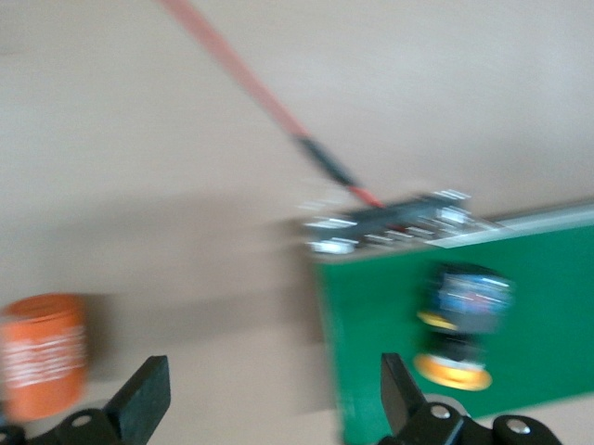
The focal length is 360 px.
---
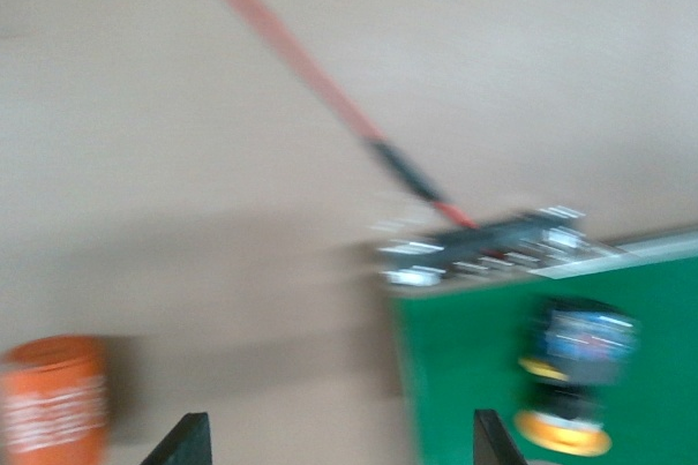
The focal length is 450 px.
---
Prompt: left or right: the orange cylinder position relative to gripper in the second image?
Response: left

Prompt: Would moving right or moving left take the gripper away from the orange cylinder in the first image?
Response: right

